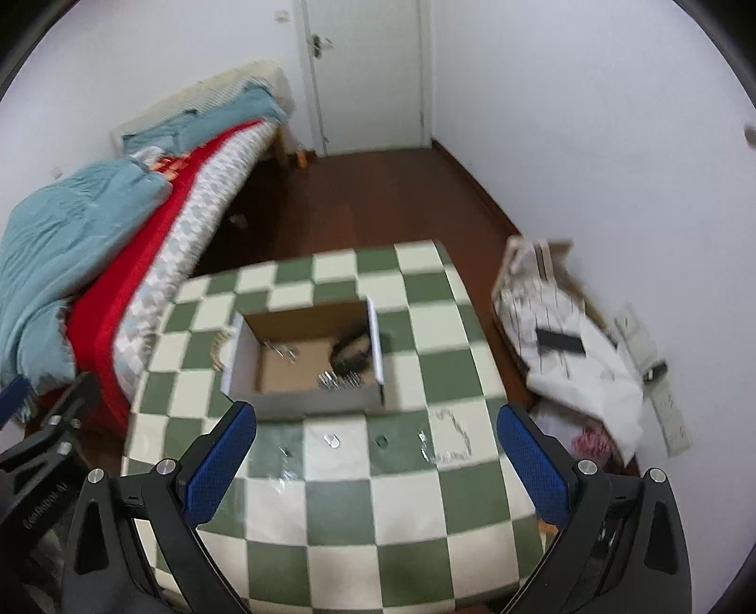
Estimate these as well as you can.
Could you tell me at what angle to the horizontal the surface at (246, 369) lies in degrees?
roughly 89°
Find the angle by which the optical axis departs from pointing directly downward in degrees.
roughly 41°
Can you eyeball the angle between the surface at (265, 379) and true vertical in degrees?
roughly 88°
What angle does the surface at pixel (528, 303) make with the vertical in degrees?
roughly 80°
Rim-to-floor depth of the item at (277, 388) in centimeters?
roughly 7 centimetres
